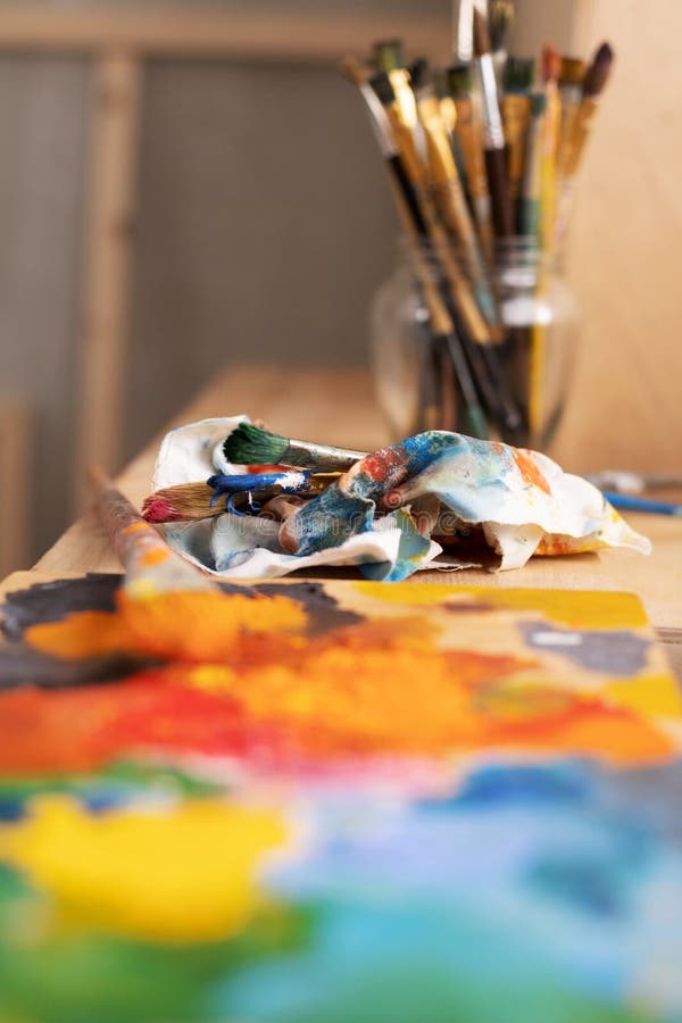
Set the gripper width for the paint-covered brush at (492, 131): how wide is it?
10 mm wide.
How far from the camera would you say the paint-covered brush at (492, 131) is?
Estimated at 1077 mm.
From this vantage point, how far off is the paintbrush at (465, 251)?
The depth is 1103 mm.
